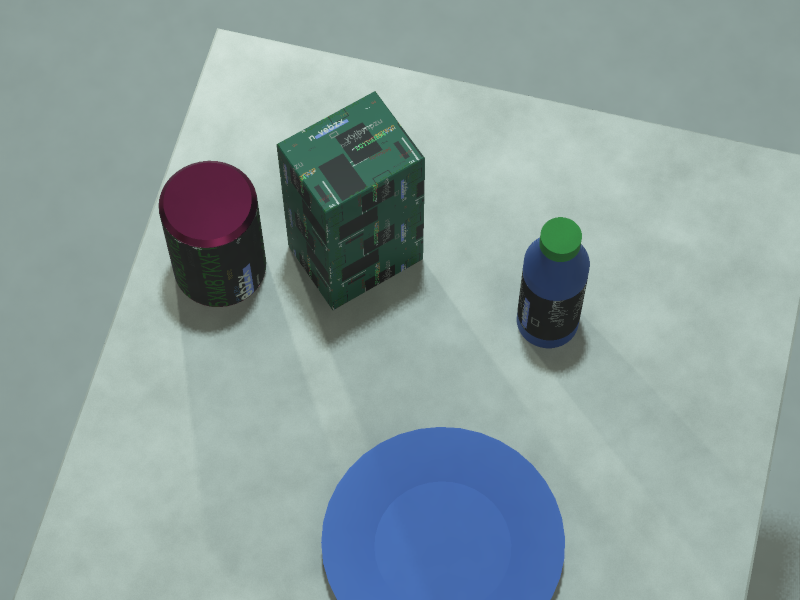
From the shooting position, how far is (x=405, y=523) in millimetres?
1413

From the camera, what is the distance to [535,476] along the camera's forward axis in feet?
4.64

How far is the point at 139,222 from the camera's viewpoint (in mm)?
2298

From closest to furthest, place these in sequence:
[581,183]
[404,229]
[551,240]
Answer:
1. [551,240]
2. [404,229]
3. [581,183]

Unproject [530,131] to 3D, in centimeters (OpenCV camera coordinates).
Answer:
(10.8, -13.9, 156.6)

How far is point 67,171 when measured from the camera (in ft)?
7.64

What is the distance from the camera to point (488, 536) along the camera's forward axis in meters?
1.41

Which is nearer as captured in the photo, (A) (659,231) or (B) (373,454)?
(B) (373,454)

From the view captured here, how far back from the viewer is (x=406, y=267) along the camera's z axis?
150.8 centimetres

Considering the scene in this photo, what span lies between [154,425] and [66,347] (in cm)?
80.1

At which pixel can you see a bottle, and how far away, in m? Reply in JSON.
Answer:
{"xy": [553, 285], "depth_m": 1.386}

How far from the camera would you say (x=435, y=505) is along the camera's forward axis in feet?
4.66

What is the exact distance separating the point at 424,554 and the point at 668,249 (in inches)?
12.74

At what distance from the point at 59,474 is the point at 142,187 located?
0.93 metres

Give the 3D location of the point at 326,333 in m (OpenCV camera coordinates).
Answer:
(-0.058, 0.026, 1.486)

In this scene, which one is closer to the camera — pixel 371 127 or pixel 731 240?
pixel 371 127

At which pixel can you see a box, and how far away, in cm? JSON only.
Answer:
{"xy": [353, 199], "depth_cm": 135.7}

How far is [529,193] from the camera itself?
1.54 m

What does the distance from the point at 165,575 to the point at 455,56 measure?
115.2 centimetres
